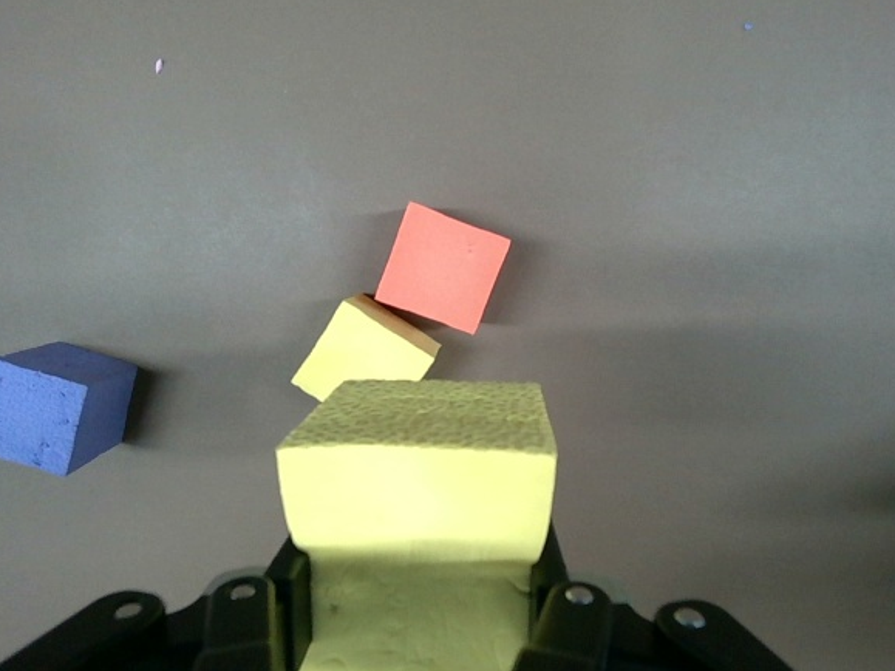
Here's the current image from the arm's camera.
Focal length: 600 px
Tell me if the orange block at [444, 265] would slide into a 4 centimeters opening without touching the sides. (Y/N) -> N
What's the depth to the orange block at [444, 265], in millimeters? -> I'd estimate 344 millimeters.
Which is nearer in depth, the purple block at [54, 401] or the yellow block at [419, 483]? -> That's the yellow block.
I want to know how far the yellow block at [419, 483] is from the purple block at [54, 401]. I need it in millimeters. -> Around 332 millimeters, point to point.
